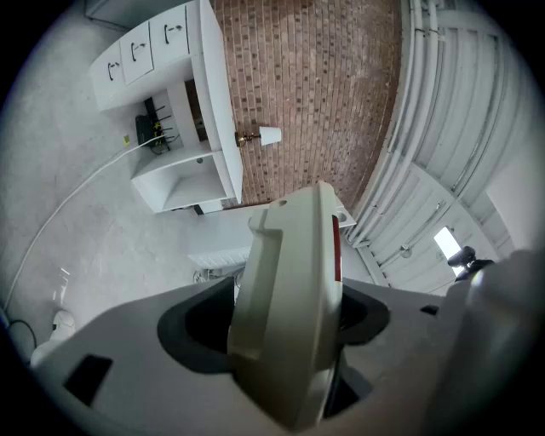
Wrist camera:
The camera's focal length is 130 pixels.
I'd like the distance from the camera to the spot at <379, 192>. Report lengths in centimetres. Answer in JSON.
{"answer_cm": 150.1}
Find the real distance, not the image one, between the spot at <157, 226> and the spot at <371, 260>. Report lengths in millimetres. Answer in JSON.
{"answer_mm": 3246}
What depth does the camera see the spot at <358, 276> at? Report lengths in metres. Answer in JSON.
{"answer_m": 1.972}
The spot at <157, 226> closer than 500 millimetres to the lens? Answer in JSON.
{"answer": false}
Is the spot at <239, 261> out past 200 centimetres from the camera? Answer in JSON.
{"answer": false}
